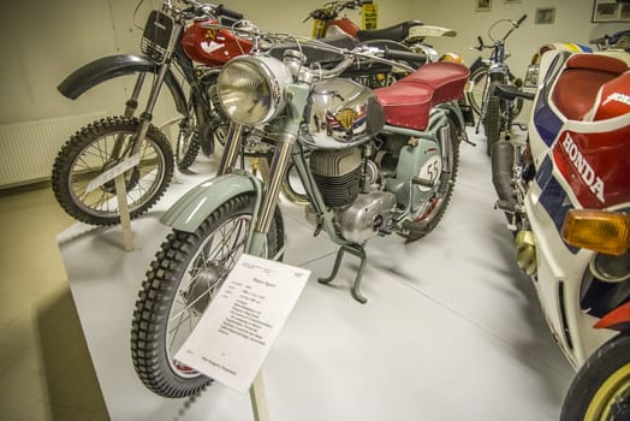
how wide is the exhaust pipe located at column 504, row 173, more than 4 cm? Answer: Yep
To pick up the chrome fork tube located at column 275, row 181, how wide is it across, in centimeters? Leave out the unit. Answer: 3.3
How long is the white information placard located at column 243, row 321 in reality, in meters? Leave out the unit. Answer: 0.287
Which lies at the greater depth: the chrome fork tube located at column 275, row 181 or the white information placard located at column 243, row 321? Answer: chrome fork tube
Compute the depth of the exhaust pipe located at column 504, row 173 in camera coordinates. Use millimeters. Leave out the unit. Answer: 2197
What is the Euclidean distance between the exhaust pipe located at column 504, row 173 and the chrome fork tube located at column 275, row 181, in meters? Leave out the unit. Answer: 1.111
